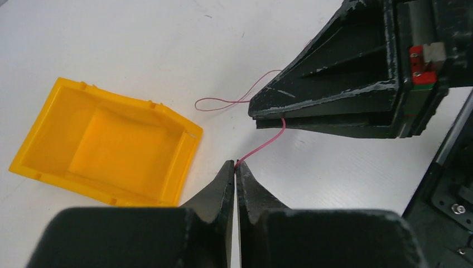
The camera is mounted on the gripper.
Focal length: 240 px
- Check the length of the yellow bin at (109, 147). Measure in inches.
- 7.1 inches
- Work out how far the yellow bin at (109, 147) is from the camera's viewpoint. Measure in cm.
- 34.4 centimeters
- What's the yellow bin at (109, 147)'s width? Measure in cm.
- 11.7 centimeters
